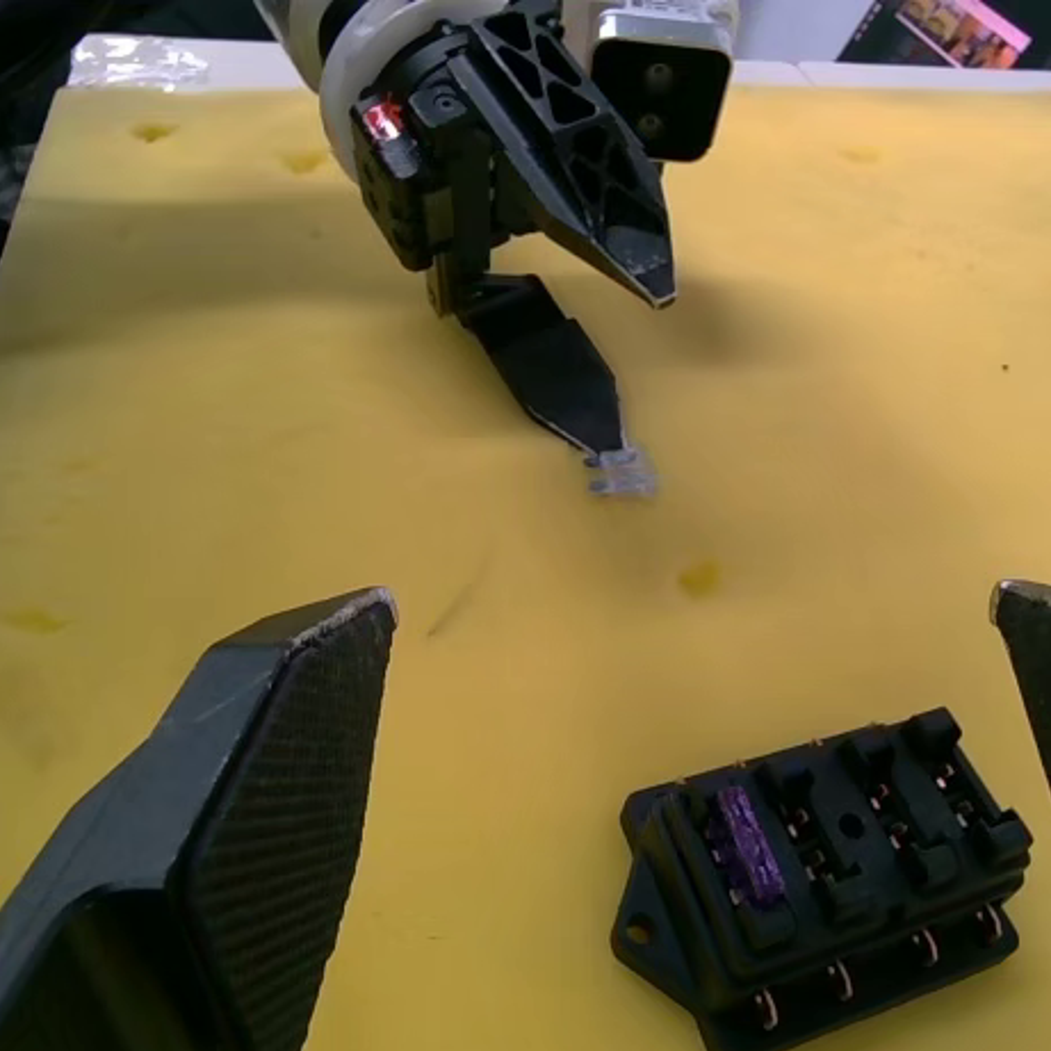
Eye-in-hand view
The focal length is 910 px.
(1) What is the longest dimension of the black fuse box at (817, 883), in mm? A rough figure will do. Return JSON.
Solution: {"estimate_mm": 77}
(2) Give me the width of the black fuse box at (817, 883), please. Report lengths in mm. A rough figure will do. Return JSON.
Solution: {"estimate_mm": 51}
